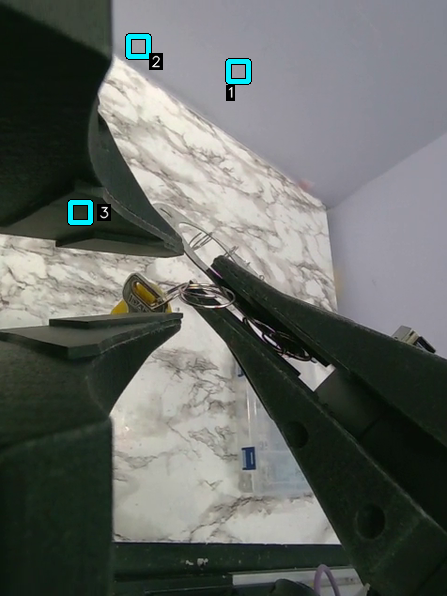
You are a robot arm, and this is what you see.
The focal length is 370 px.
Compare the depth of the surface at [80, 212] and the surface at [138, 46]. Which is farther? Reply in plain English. That's the surface at [138, 46].
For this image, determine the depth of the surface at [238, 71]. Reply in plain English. Roughly 65.6 cm from the viewpoint.
